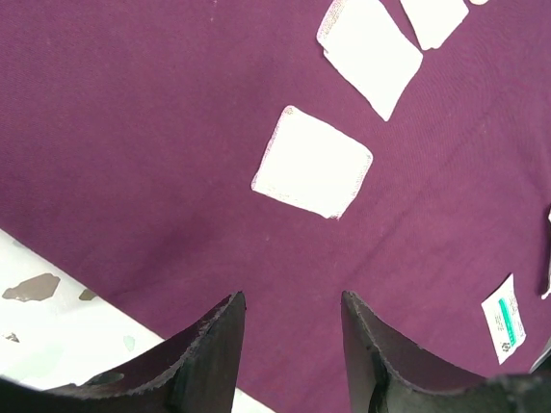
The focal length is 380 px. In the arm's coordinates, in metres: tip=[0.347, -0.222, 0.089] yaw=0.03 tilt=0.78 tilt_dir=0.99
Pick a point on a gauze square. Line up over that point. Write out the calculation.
Gauze square: pixel (313, 162)
Spot straight below the gripper: (232, 251)
Gap right in the image ≈ 0.051 m
Gap up in the image ≈ 0.048 m
Image right, in the arm's axes = (cos(yaw), sin(yaw)) = (cos(0.03), sin(0.03)) = (1.000, 0.030)
Image up, in the arm's axes = (-sin(yaw), cos(yaw)) = (-0.030, 1.000)
Move = gap right × image right + gap up × image up = 0.051 × (1.000, 0.030) + 0.048 × (-0.030, 1.000) = (0.050, 0.050) m
Target = tip + move = (0.347, -0.222) + (0.050, 0.050) = (0.397, -0.172) m
Length of the move = √(0.050² + 0.050²) = 0.071 m
Lined up before the move (within 0.02 m)? 0.071 ≥ 0.02, so no
